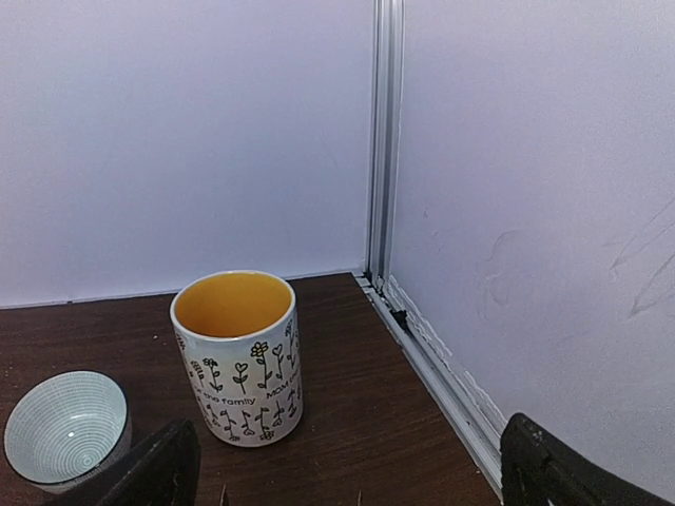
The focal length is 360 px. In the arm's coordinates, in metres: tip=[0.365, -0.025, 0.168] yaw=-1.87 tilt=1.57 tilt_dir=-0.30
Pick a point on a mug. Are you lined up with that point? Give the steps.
Mug: at (237, 356)
Where the gripper would land, going straight down: below the image
Gap right in the image: about -0.066 m
Gap up in the image: about 0.099 m
Image right, in the arm's axes = (cos(yaw), sin(yaw)) = (cos(-1.87), sin(-1.87)) = (-0.295, -0.956)
Image up, in the arm's axes = (-sin(yaw), cos(yaw)) = (0.956, -0.295)
Move = gap right * image right + gap up * image up = -0.066 * (-0.295, -0.956) + 0.099 * (0.956, -0.295) = (0.114, 0.034) m
New position = tip + move = (0.365, -0.025) + (0.114, 0.034) = (0.479, 0.009) m
Length of the move = sqrt(0.114^2 + 0.034^2) = 0.119 m
Lined up (within 0.02 m)? 0.119 >= 0.02, so no
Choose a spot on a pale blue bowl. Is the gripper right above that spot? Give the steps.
Pale blue bowl: at (65, 430)
Where the gripper would land, going straight down: below the image
Gap right in the image: about -0.235 m
Gap up in the image: about 0.069 m
Image right, in the arm's axes = (cos(yaw), sin(yaw)) = (cos(-1.87), sin(-1.87)) = (-0.295, -0.956)
Image up, in the arm's axes = (-sin(yaw), cos(yaw)) = (0.956, -0.295)
Move = gap right * image right + gap up * image up = -0.235 * (-0.295, -0.956) + 0.069 * (0.956, -0.295) = (0.135, 0.204) m
New position = tip + move = (0.365, -0.025) + (0.135, 0.204) = (0.500, 0.179) m
Length of the move = sqrt(0.135^2 + 0.204^2) = 0.245 m
Lined up (within 0.02 m)? 0.245 >= 0.02, so no
